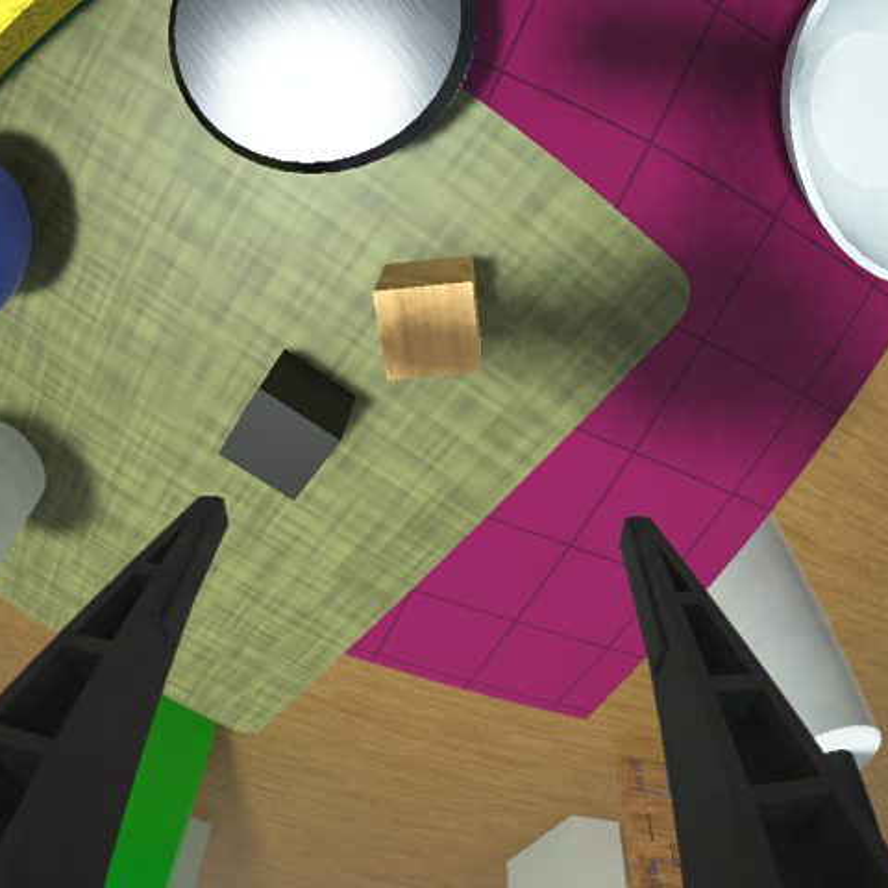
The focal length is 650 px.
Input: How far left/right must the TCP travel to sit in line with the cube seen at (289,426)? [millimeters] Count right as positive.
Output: -49
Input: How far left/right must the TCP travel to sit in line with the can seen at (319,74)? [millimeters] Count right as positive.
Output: -31
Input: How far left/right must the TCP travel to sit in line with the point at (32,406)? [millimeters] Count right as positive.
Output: -181
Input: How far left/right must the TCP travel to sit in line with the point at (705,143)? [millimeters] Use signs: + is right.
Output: 85
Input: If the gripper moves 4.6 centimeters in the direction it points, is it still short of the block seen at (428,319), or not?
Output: yes
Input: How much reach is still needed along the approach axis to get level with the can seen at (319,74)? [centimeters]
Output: 7.9
